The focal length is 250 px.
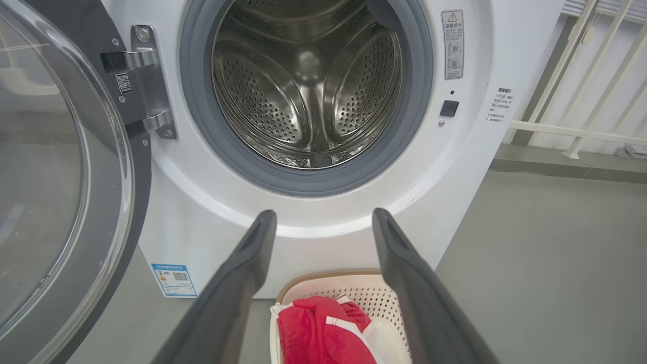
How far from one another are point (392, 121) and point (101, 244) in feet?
1.29

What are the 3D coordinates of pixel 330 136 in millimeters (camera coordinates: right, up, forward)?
(25, 114, 735)

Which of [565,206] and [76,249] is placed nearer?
[76,249]

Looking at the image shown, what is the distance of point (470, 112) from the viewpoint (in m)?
0.37

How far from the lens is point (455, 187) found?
0.43 meters

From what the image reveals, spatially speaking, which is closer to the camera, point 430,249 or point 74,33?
point 74,33

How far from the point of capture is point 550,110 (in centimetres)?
130.9

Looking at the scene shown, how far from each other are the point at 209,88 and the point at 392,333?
59.5 centimetres

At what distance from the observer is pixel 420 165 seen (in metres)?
0.42

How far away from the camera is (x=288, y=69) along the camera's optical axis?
2.077ft

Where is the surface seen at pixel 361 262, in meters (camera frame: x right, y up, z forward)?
(0.083, -0.184, 0.523)

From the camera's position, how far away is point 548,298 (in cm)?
65.5

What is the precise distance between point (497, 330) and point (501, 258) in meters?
0.28

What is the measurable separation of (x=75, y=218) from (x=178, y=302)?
1.440ft

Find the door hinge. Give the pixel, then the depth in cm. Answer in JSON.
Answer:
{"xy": [147, 81], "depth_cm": 31.3}

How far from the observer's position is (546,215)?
3.197 feet

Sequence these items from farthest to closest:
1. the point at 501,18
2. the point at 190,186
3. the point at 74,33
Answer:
the point at 190,186 > the point at 501,18 > the point at 74,33

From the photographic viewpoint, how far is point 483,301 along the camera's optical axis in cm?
63.7
